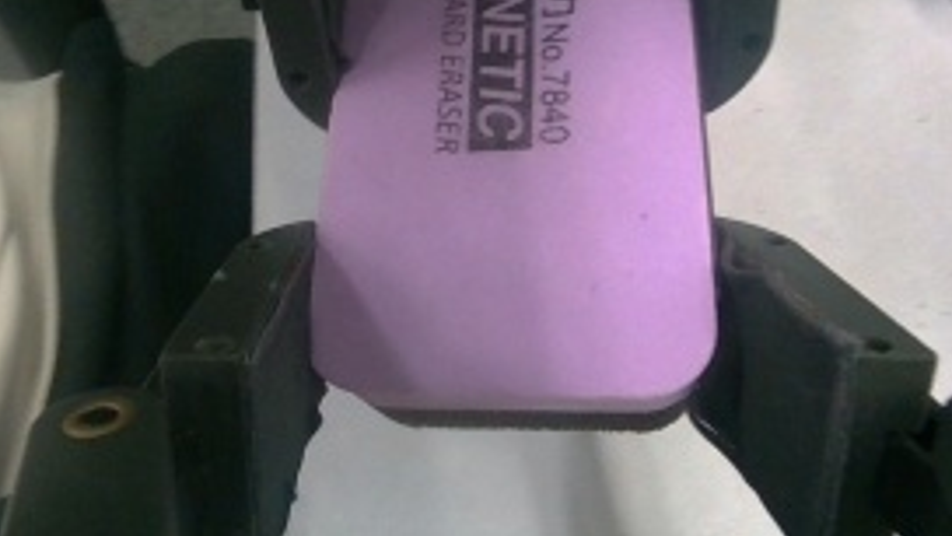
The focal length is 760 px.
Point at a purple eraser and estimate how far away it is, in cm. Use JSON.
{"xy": [516, 271], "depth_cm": 8.1}
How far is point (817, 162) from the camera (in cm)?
17.9
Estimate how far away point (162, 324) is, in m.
0.281
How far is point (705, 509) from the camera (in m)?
0.149
